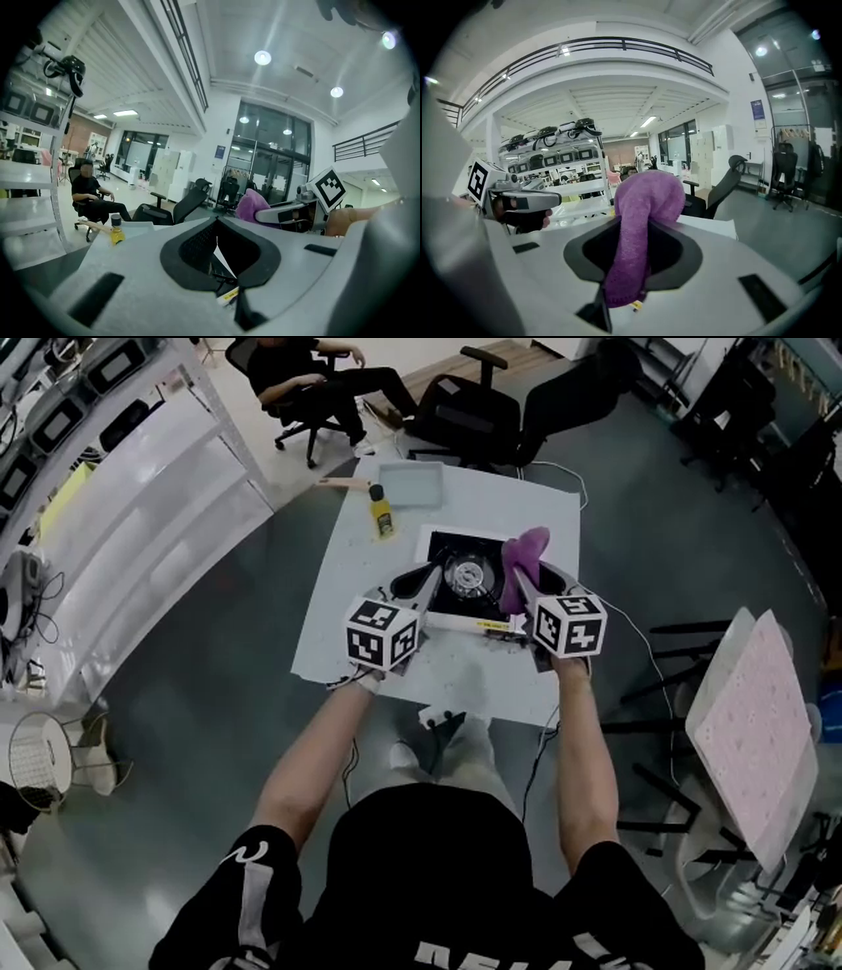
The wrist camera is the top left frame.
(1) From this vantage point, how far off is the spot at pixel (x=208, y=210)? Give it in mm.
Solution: About 2877 mm.
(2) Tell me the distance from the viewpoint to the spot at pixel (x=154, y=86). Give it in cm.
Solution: About 158 cm.
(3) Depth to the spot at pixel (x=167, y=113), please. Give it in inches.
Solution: About 107 in.
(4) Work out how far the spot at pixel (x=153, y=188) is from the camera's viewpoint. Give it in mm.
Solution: About 3042 mm.
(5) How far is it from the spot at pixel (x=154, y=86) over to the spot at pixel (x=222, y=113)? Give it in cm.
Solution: About 256 cm.
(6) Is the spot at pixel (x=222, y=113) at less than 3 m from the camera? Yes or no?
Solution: No.
